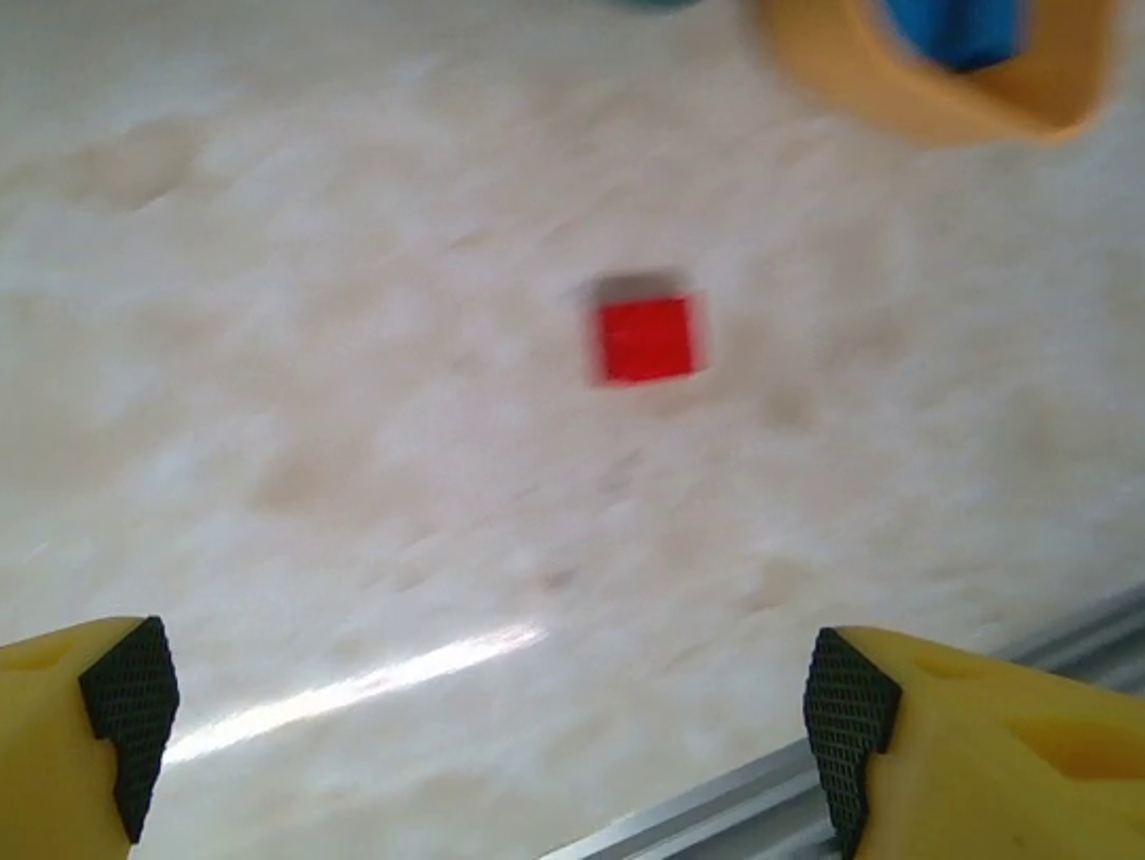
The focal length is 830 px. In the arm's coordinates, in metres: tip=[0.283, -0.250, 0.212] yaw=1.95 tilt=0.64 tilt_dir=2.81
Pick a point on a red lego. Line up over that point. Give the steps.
Red lego: pixel (645, 339)
Where the gripper would land: (224, 471)
Offset right in the picture ≈ 0.153 m
Offset up in the picture ≈ 0.047 m
Picture right, in the arm's axes = (cos(yaw), sin(yaw)) = (cos(1.95), sin(1.95)) = (-0.370, 0.929)
Picture up, in the arm's axes = (-sin(yaw), cos(yaw)) = (-0.929, -0.370)
Move = offset right · picture right + offset up · picture up = 0.153 · (-0.370, 0.929) + 0.047 · (-0.929, -0.370) = (-0.100, 0.125) m
Goal = tip + move = (0.283, -0.250) + (-0.100, 0.125) = (0.183, -0.125) m
Distance to move = √((-0.100)² + 0.125²) = 0.160 m
Already lined up (within 0.02 m)? 0.160 ≥ 0.02, so no
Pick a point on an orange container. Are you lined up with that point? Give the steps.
Orange container: pixel (974, 47)
Where the gripper would land: (224, 471)
Offset right in the picture ≈ 0.323 m
Offset up in the picture ≈ 0.184 m
Picture right, in the arm's axes = (cos(yaw), sin(yaw)) = (cos(1.95), sin(1.95)) = (-0.370, 0.929)
Picture up, in the arm's axes = (-sin(yaw), cos(yaw)) = (-0.929, -0.370)
Move = offset right · picture right + offset up · picture up = 0.323 · (-0.370, 0.929) + 0.184 · (-0.929, -0.370) = (-0.290, 0.232) m
Goal = tip + move = (0.283, -0.250) + (-0.290, 0.232) = (-0.007, -0.018) m
Distance to move = √((-0.290)² + 0.232²) = 0.371 m
Lined up (within 0.02 m)? 0.371 ≥ 0.02, so no
